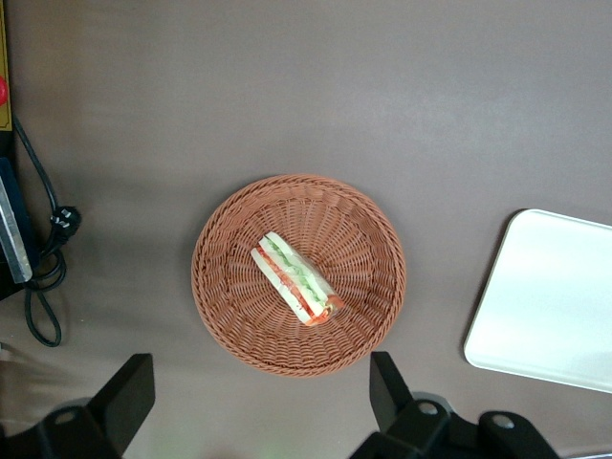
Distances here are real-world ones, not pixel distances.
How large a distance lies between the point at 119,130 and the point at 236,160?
0.545ft

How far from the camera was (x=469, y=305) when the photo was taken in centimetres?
58.0

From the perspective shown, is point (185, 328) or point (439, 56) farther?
point (185, 328)

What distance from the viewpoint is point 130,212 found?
538mm

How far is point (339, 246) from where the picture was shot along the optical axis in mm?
539

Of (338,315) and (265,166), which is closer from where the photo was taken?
(265,166)

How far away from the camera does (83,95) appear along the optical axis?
498 mm

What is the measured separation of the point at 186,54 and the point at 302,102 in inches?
6.46

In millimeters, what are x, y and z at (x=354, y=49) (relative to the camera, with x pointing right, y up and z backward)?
(60, 244, -487)

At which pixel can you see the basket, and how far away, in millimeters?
(240,316), 559 millimeters

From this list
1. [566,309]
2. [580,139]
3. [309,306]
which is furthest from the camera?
[566,309]

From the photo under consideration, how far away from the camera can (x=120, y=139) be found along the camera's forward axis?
512mm

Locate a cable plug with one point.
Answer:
(62, 223)

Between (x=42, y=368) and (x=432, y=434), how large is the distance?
706mm

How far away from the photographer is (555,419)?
0.63 m

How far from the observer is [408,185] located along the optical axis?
0.53 m

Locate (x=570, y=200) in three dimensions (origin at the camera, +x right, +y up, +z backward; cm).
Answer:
(38.3, 5.0, -54.0)

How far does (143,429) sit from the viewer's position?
62.9 centimetres

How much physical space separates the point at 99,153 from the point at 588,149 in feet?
2.26

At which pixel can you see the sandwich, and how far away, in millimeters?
(295, 279), 468 millimeters
